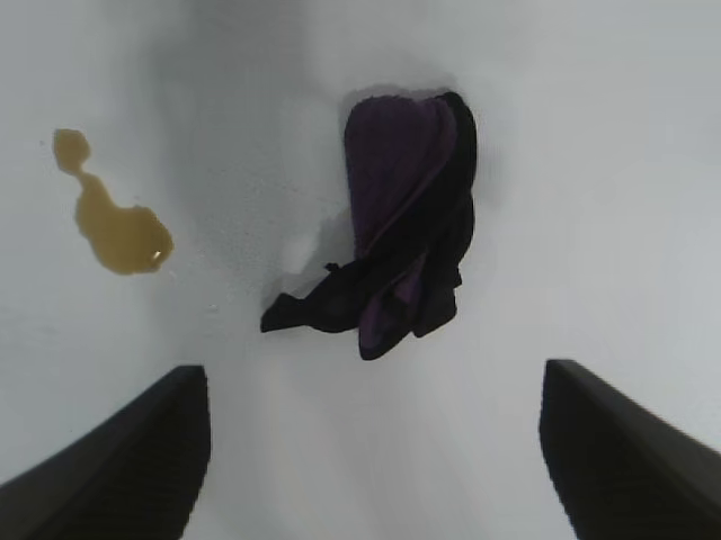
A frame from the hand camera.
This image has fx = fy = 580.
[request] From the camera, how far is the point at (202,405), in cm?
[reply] 11.6cm.
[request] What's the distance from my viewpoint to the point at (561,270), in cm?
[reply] 25.0cm.
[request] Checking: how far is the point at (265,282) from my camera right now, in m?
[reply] 0.291m.
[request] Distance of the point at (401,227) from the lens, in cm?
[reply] 23.6cm.
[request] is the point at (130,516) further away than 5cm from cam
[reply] Yes.
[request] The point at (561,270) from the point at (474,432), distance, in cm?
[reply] 8.8cm.
